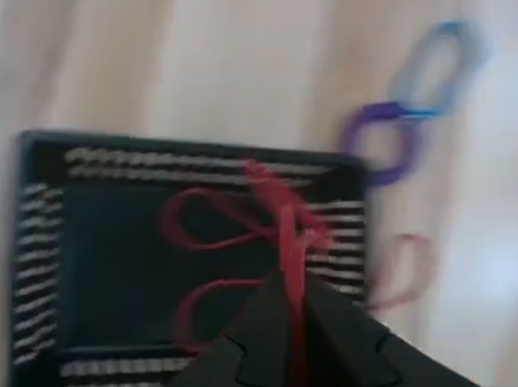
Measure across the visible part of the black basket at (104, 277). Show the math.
True span ~ 15.7 cm
Edges: (12, 260), (364, 260)
Span in pixels = 364 - 12 = 352 px
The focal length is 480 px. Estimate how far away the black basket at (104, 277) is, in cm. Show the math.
Depth = focal length * true span / span in pixels = 480 * 15.7 / 352 = 21.4 cm
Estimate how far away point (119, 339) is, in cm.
23.5
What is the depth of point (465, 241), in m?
0.301
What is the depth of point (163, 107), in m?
0.249
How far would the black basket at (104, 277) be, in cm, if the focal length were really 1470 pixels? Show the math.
Depth = focal length * true span / span in pixels = 1470 * 15.7 / 352 = 65.6 cm
